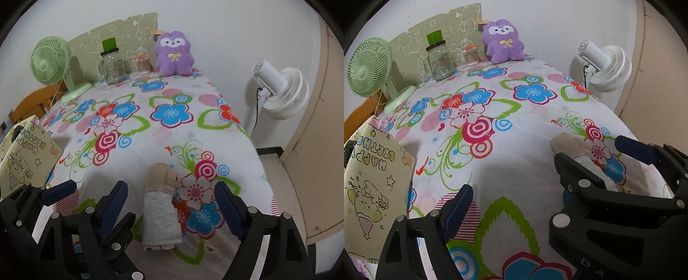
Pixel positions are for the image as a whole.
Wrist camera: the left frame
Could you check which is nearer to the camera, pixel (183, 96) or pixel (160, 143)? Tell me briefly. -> Pixel (160, 143) is nearer the lens.
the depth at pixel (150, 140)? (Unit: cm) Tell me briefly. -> I'd estimate 20 cm.
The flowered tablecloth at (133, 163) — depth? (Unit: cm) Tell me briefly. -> Somewhere near 17 cm.
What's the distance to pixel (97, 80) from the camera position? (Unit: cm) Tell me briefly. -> It's roughly 53 cm from the lens.
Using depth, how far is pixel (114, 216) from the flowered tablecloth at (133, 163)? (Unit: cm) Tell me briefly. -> Looks like 10 cm.
